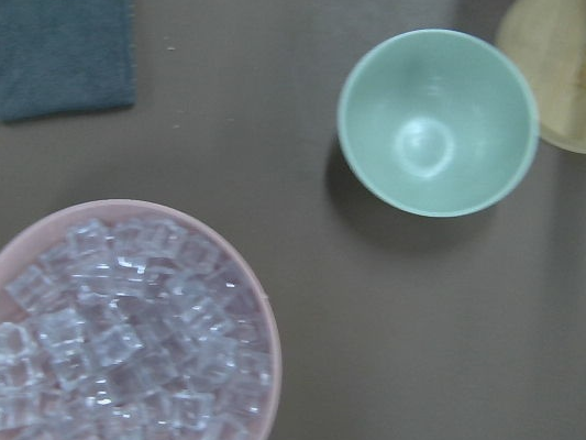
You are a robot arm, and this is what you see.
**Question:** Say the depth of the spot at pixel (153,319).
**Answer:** From the lens, the spot at pixel (153,319) is about 35.4 centimeters away.

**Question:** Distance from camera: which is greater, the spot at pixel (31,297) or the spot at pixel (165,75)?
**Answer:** Between the spot at pixel (165,75) and the spot at pixel (31,297), the one that lies farther from the camera is the spot at pixel (165,75).

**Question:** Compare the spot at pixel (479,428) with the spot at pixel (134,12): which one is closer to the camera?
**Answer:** Of the spot at pixel (479,428) and the spot at pixel (134,12), the shallower in depth is the spot at pixel (479,428).

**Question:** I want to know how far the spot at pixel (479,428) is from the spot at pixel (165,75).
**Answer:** A string stretched from the spot at pixel (479,428) to the spot at pixel (165,75) would measure 37.4 centimeters.

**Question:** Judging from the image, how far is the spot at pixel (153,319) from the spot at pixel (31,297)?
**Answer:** The direct distance between the spot at pixel (153,319) and the spot at pixel (31,297) works out to 8.1 centimeters.

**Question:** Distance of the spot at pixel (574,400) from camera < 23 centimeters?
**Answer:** No

